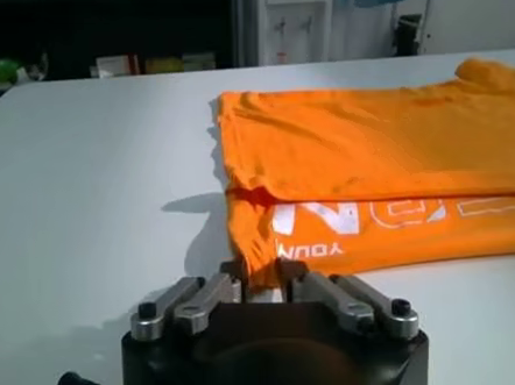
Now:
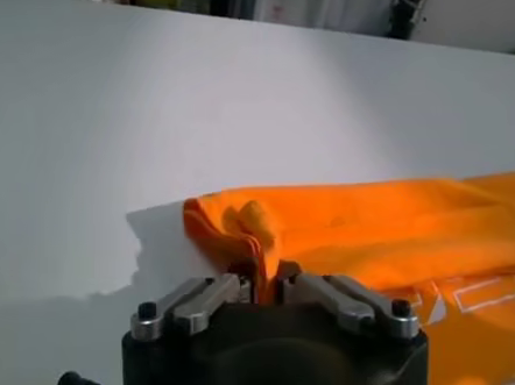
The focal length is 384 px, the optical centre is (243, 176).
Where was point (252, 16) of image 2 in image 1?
[256, 64]
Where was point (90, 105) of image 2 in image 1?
[104, 176]
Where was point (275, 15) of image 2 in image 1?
[280, 60]
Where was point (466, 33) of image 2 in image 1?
[473, 40]
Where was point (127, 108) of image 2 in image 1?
[142, 173]
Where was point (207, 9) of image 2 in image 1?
[213, 67]
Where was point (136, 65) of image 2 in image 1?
[148, 129]
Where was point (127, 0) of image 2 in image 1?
[136, 74]
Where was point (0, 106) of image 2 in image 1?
[15, 193]
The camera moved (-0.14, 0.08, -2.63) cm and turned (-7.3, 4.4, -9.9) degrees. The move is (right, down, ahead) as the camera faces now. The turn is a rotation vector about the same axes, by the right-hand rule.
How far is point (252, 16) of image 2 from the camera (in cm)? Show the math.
Same point in image 1: (256, 64)
Lens distortion: small
Corrected for the turn = (256, 64) rotated by (7.3, -4.4, 9.9) degrees = (251, 11)
Shift in y = 11 - 16 = -5 px, too small to triangulate
Estimated depth ≈ 151.4 cm
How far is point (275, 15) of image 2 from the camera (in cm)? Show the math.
Same point in image 1: (280, 60)
Lens distortion: small
Corrected for the turn = (280, 60) rotated by (7.3, -4.4, 9.9) degrees = (276, 11)
Shift in y = 11 - 15 = -4 px, too small to triangulate
Estimated depth ≈ 152.6 cm
